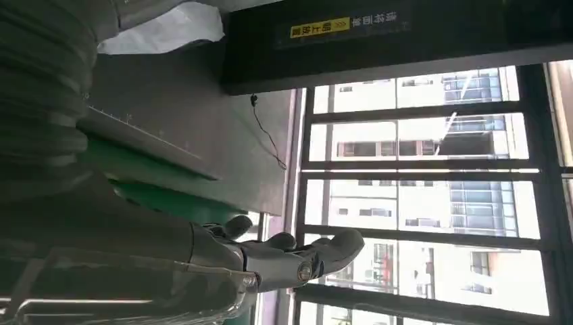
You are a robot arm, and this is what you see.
- lens-to-spot at 414,57 distance: 38 cm
- distant one of the spot at 303,45, the spot at 120,78: the spot at 303,45
- lens-to-spot at 151,142 distance: 35 cm
- camera depth of the spot at 423,14: 38 cm
- farther from lens, the spot at 113,84 or the spot at 368,55: the spot at 368,55
- straight-line distance the spot at 368,55 to the spot at 414,57: 6 cm
